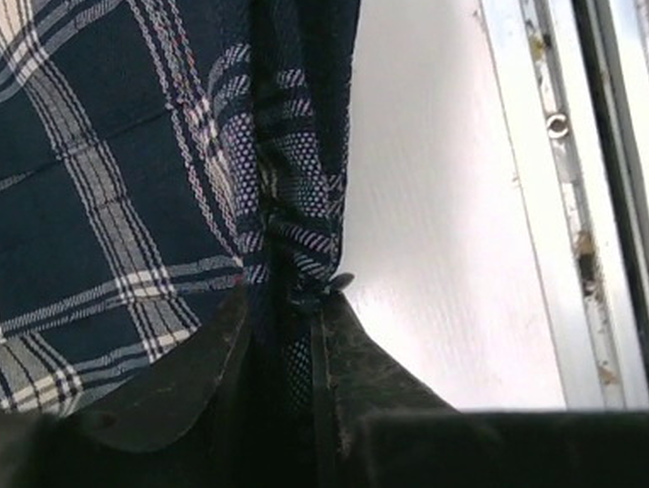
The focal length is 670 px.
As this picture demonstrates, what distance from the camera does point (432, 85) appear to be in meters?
0.26

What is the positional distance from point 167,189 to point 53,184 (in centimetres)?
5.3

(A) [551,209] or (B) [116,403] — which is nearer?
(B) [116,403]

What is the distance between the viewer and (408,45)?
255 mm

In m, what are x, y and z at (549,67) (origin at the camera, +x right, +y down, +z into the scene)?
(0.087, -0.068, 0.254)

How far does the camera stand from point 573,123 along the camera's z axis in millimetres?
258

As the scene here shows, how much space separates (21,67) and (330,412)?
0.20m

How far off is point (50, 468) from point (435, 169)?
0.794ft

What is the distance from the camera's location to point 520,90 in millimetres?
257

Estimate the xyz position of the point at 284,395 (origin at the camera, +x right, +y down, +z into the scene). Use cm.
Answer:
(-0.7, 2.7, 11.9)

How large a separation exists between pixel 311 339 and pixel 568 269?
193mm

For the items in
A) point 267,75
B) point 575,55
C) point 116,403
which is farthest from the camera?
point 575,55

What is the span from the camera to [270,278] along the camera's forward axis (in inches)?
4.90

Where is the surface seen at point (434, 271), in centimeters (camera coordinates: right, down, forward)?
(4.5, 1.1, 27.4)

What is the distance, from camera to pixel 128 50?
20.9 centimetres

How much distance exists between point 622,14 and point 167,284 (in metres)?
0.19

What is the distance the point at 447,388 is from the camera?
284 millimetres

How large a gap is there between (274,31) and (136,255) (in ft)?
0.42

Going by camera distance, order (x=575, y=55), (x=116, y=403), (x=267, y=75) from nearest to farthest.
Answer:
(x=116, y=403), (x=267, y=75), (x=575, y=55)

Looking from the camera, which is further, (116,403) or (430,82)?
(430,82)

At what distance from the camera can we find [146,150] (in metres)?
0.22

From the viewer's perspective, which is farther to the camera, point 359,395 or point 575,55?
point 575,55

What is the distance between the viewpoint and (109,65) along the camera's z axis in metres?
0.21
